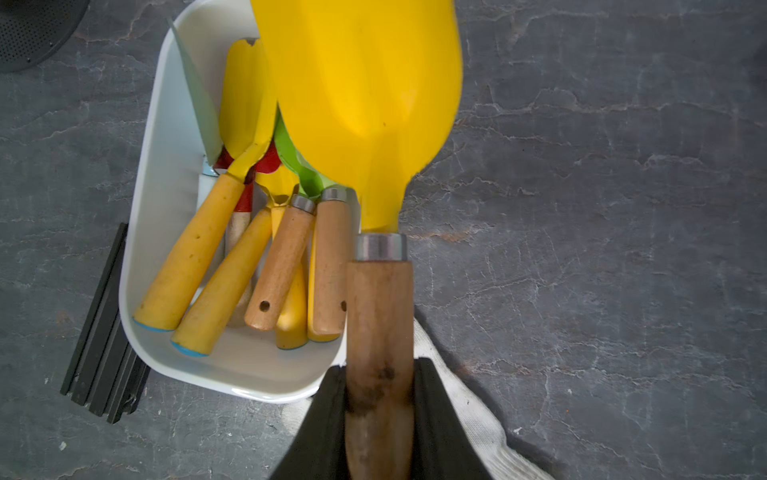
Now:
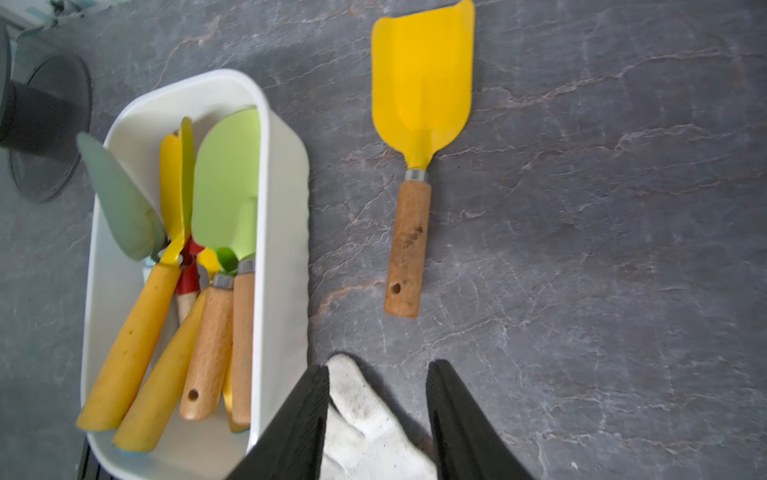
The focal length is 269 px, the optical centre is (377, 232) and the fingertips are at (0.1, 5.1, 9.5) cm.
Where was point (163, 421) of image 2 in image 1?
[221, 328]
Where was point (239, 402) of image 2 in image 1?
[325, 315]
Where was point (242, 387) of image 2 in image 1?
[329, 302]
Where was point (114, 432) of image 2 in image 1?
[172, 332]
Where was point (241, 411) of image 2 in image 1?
[328, 323]
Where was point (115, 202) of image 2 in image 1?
[197, 93]
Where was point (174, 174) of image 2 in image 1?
[241, 86]
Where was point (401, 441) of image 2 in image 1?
[441, 366]
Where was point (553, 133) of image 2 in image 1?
[602, 140]
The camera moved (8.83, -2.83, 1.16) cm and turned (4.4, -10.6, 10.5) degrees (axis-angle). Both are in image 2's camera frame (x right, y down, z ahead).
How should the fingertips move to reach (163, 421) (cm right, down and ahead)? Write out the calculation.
Same point in image 1: (221, 328)
Lens distortion: small
Corrected for the turn = (221, 328) rotated by (-4.4, 10.6, -10.5) degrees = (298, 365)
Parallax in x = 298 - 163 = 135 px
Pixels from centre = 298 - 377 = -79 px
Depth = (focal length × move right - pixels from centre × move ahead) / parallax = (269 × 8.83 - (-79) × 1.16) / 135 = (2375.27 - (-91.64)) / 135 = 2466.91 / 135 = 18.3 cm
Right of the camera ≈ -14.6 cm
Down from the camera ≈ 12.1 cm
Offset = (right, down, depth) - fingertips = (-14.6, 12.1, 18.3) - (0.1, 5.1, 9.5) = (-14.7, 7.0, 8.8) cm
Would closing now pinch that exact spot? no
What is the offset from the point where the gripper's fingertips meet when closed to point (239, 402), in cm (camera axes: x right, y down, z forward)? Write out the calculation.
Same point in image 1: (325, 315)
Lens distortion: small
Corrected for the turn = (325, 315) rotated by (-4.4, 10.6, -10.5) degrees = (392, 341)
Parallax in x = 392 - 239 = 153 px
Pixels from centre = 392 - 377 = 15 px
Depth = (focal length × move right - pixels from centre × move ahead) / parallax = (269 × 8.83 - 15 × 1.16) / 153 = (2375.27 - 17.4) / 153 = 2357.87 / 153 = 15.4 cm
Right of the camera ≈ -7.9 cm
Down from the camera ≈ 9.1 cm
Offset = (right, down, depth) - fingertips = (-7.9, 9.1, 15.4) - (0.1, 5.1, 9.5) = (-8.0, 4.0, 5.9) cm
Would closing now pinch that exact spot? no
